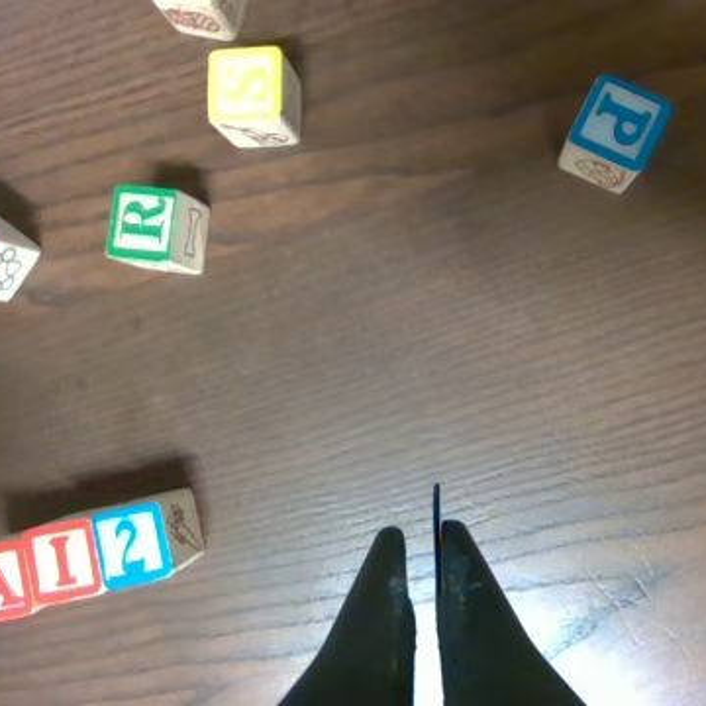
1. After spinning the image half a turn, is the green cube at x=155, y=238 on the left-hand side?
No.
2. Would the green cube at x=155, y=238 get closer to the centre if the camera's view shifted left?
Yes.
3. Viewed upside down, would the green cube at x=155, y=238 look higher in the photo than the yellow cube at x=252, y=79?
Yes.
